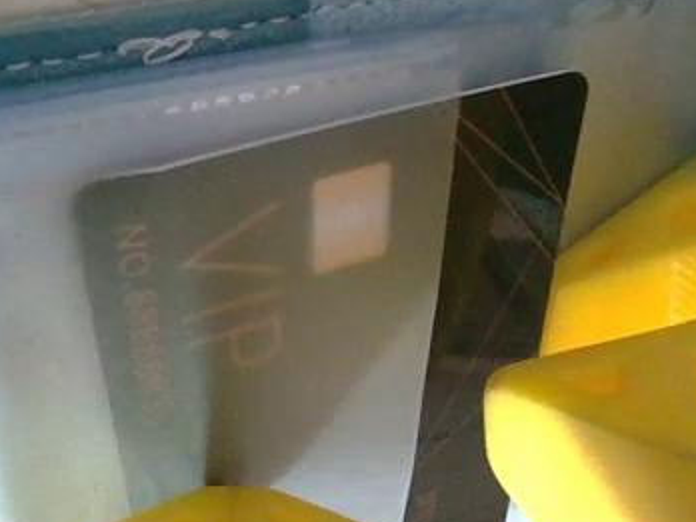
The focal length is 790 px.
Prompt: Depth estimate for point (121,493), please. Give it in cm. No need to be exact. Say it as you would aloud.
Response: nine centimetres

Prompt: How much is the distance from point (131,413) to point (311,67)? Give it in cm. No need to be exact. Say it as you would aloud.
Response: four centimetres

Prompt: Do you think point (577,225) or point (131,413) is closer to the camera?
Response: point (131,413)

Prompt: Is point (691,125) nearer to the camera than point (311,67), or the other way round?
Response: point (311,67)

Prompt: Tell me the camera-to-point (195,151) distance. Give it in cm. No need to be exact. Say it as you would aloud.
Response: seven centimetres

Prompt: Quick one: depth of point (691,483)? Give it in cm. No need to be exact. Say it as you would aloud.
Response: seven centimetres

